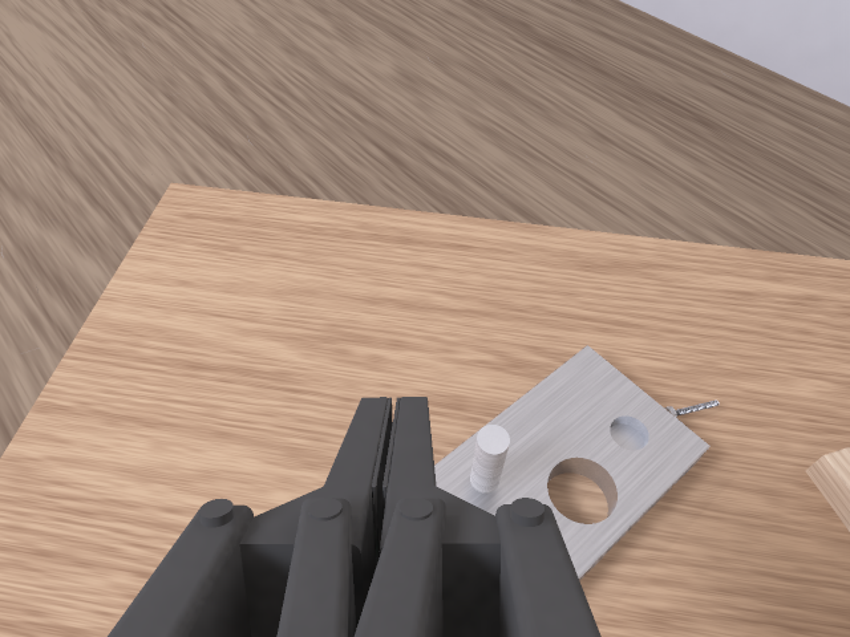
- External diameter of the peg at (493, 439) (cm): 1.2 centimetres
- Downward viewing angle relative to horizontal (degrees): 52 deg
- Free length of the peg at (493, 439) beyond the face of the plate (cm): 3.5 centimetres
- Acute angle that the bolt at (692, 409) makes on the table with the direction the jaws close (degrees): 15 deg
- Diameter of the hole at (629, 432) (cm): 1.6 centimetres
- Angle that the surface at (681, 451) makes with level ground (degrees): 0 deg
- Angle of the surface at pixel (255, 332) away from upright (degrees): 90 deg
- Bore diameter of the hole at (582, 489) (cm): 2.8 centimetres
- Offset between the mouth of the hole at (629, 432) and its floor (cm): 0.7 centimetres
